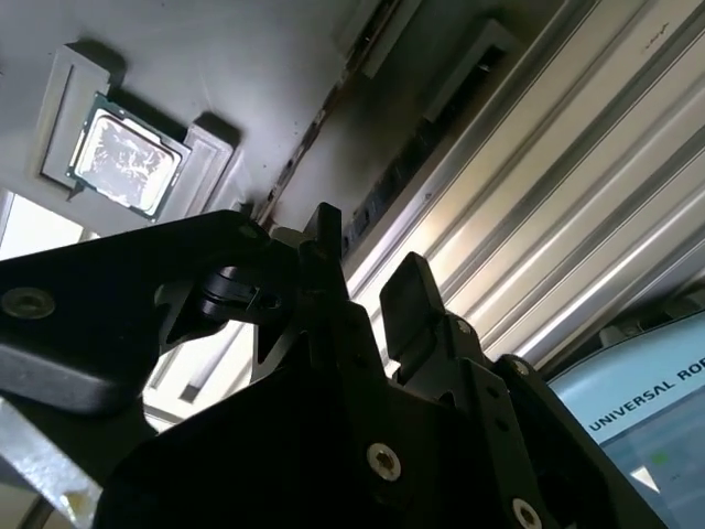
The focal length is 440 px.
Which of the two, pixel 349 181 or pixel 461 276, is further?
pixel 461 276

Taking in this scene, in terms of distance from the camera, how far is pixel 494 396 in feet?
0.298

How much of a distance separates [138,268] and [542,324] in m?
0.209

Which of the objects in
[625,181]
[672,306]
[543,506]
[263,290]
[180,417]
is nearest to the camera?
[543,506]

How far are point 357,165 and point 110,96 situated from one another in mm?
96

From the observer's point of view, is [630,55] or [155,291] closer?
[155,291]

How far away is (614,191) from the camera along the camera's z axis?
0.193 metres

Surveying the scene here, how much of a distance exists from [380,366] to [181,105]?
136mm

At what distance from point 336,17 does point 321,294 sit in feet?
0.351

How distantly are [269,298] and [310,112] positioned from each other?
91 millimetres

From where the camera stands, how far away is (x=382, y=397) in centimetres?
7.4

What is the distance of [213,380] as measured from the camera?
0.252 meters

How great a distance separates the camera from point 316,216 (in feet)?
0.446

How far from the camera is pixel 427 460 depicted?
0.071 metres

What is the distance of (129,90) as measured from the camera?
0.534 ft

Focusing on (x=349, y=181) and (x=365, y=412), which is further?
(x=349, y=181)

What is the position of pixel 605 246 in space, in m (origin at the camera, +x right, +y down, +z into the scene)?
(0.122, -0.008, 0.207)

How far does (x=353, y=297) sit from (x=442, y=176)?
0.075m

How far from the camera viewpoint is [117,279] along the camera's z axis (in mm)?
77

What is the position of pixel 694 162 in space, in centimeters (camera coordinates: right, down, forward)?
(14.8, -4.4, 18.6)

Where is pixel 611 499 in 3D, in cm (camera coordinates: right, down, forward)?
(4.7, 4.2, 7.7)

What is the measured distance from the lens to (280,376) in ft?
0.267

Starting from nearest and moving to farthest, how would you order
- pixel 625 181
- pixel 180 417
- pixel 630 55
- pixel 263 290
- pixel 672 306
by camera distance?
pixel 263 290, pixel 630 55, pixel 625 181, pixel 672 306, pixel 180 417
